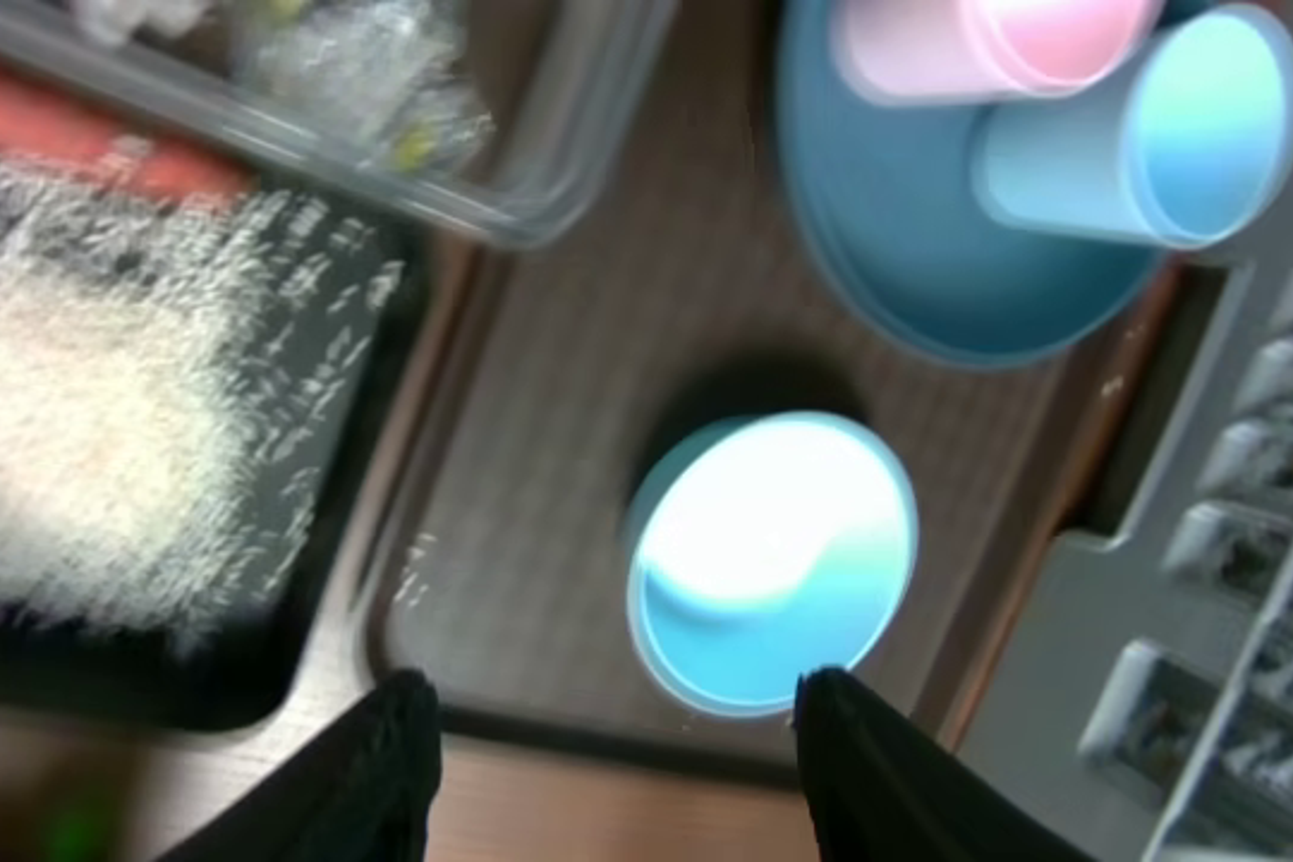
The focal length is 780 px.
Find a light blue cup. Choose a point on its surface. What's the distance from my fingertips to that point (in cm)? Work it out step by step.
Where the fingertips would meet: at (604, 708), depth ≈ 9.5 cm
Light blue cup: at (1114, 159), depth ≈ 25.9 cm
Forward = object depth - fingertip depth = 25.9 - 9.5 = 16.4 cm
Right of the fingertips ≈ 17.0 cm
Down from the fingertips ≈ -12.6 cm
Total distance = sqrt(forward^2 + right^2 + down^2) = sqrt(16.4^2 + 17.0^2 + (-12.6)^2) = 26.8 cm
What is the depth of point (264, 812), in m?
0.061
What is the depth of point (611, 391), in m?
0.308
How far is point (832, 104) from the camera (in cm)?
30.5
